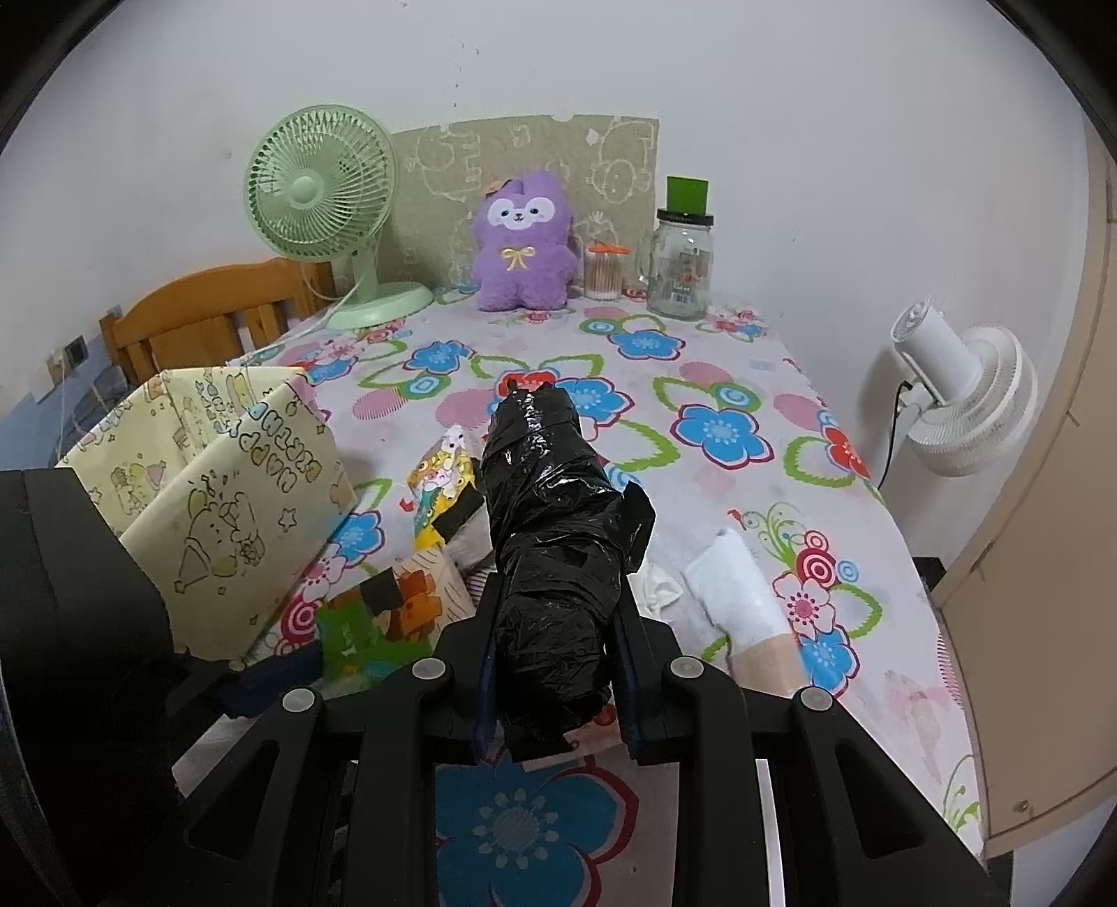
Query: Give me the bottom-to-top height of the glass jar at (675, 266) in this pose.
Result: around 0.126 m
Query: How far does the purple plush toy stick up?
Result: around 0.158 m
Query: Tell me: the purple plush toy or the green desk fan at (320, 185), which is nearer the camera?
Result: the green desk fan
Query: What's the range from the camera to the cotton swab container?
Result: around 0.523 m
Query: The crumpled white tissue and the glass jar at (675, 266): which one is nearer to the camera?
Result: the crumpled white tissue
